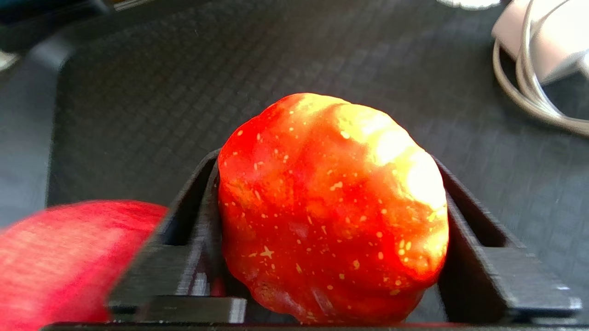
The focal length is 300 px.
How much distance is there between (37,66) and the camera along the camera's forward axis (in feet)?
0.695

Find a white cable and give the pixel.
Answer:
(529, 69)
